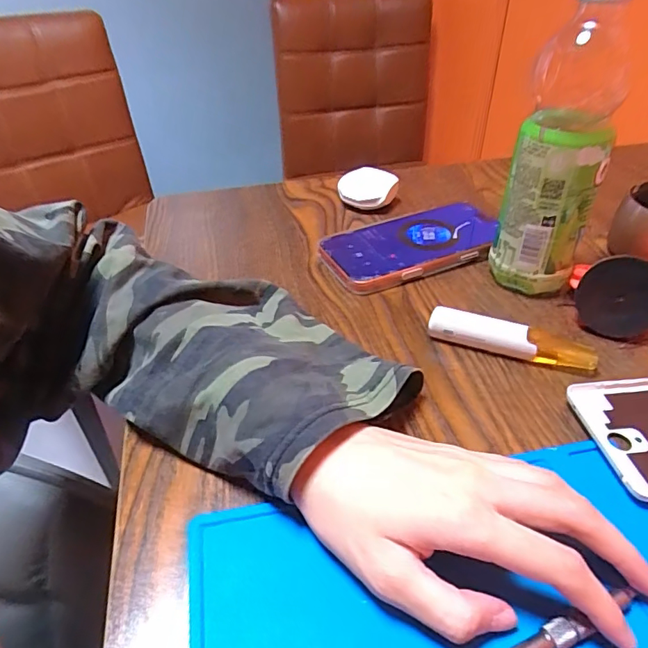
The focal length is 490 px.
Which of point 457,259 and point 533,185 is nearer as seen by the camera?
point 533,185

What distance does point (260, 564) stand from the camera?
226mm

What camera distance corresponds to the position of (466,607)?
18.8cm

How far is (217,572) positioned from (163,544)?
31mm

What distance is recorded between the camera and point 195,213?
1.664 feet

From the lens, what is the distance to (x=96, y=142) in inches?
43.70

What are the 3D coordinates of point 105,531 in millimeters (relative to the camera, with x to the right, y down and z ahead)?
(-185, 175, 415)

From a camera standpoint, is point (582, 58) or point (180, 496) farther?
point (582, 58)

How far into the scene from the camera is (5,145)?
105.6 cm

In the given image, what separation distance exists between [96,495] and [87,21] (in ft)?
3.329

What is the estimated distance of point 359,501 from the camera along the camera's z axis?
209 mm

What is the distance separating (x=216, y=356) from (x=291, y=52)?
47.68 inches

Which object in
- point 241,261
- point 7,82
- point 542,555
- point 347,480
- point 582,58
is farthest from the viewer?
point 7,82

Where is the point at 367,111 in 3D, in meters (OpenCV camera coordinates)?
(0.117, -0.574, 1.328)

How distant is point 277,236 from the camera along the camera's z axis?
0.468m

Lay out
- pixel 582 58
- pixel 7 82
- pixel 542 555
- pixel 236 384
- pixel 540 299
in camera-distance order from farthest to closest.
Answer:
pixel 7 82, pixel 540 299, pixel 582 58, pixel 236 384, pixel 542 555

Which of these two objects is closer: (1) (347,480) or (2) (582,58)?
(1) (347,480)

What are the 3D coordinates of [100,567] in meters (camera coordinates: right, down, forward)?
(-0.185, 0.201, 0.406)

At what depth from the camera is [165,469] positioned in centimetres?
26.7

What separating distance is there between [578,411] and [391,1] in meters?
1.272

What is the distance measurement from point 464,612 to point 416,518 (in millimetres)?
37

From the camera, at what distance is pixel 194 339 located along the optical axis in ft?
0.909

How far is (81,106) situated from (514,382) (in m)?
1.126
